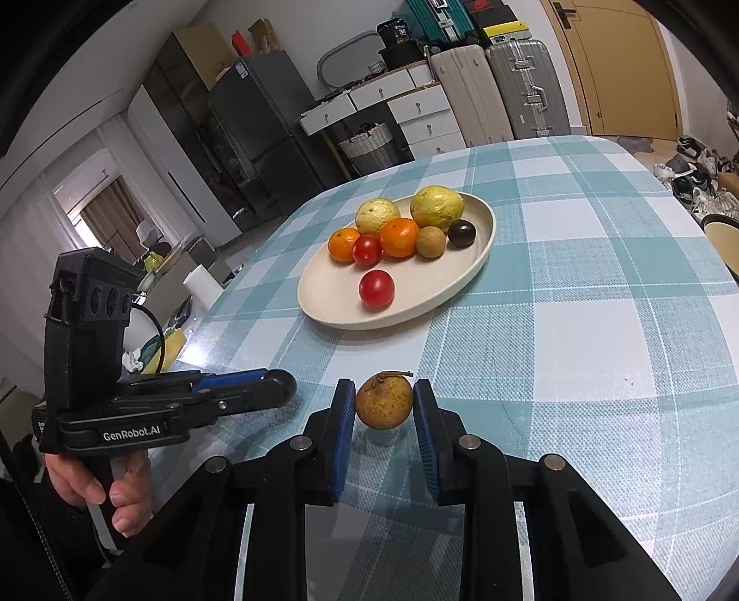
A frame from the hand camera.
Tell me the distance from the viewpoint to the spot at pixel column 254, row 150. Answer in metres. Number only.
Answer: 1.763
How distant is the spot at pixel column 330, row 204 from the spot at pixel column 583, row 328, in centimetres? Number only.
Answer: 50.5
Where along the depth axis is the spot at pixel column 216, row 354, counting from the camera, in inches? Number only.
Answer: 12.6
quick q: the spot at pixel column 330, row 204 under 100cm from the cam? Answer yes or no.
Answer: yes
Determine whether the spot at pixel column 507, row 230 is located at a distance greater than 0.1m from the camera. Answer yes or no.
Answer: yes
